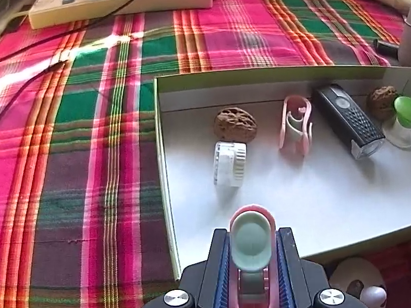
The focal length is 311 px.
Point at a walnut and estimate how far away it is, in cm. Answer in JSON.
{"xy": [235, 123], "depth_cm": 20.4}
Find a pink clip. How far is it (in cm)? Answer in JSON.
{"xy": [252, 300], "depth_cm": 9.9}
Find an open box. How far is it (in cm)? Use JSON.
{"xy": [171, 219], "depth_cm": 15.2}
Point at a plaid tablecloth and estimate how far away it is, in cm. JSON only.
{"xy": [60, 169], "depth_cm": 19.4}
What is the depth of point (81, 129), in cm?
21.7
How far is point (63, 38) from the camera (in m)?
0.303
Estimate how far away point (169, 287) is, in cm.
15.6
